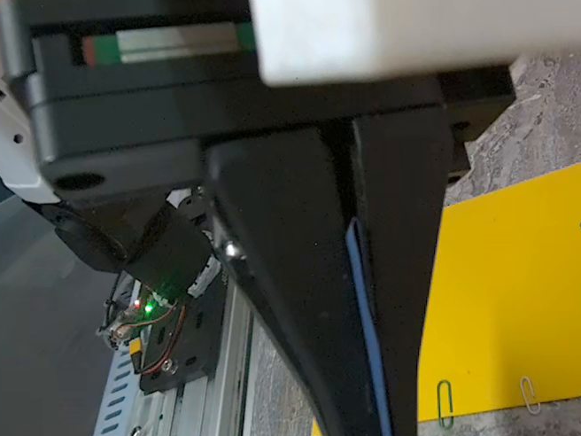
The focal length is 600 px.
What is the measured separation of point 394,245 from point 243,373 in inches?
14.85

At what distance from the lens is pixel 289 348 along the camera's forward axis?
0.120 m

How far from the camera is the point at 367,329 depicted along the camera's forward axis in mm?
119

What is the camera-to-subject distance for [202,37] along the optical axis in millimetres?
104

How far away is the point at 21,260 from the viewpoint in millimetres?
797

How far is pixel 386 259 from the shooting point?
0.114 metres

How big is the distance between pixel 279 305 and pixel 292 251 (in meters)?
0.010

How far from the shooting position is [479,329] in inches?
13.89

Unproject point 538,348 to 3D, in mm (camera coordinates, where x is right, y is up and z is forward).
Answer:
(143, -71, 319)

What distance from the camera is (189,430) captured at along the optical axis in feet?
1.518

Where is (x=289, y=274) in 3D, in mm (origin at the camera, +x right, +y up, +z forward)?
(1, -10, 115)

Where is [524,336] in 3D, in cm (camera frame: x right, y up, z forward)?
(13.9, -6.6, 33.0)

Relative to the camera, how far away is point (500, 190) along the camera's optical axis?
404 mm

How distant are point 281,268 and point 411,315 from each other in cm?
2.9

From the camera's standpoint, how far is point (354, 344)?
4.70 inches

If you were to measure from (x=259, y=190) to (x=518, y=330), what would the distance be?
0.898 feet
